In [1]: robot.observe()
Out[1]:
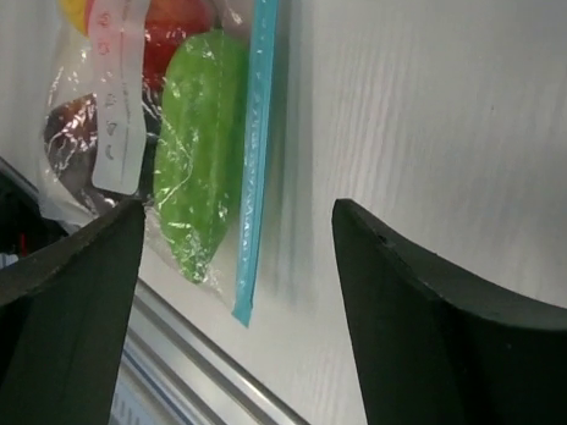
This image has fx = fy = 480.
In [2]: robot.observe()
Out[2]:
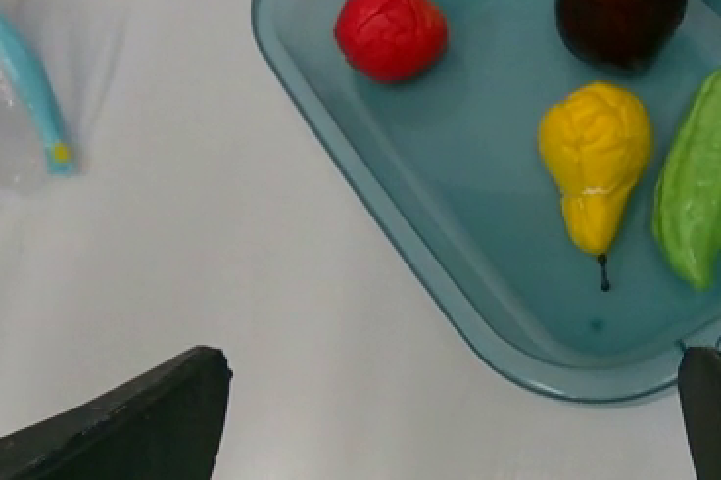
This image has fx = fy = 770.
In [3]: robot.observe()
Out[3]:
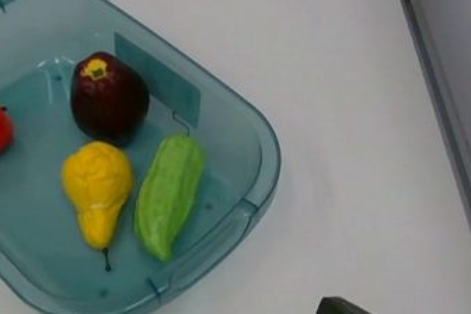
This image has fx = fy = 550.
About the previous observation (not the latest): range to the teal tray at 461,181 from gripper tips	0.341 metres
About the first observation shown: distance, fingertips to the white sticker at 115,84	0.122 metres
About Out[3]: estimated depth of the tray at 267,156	0.444 metres
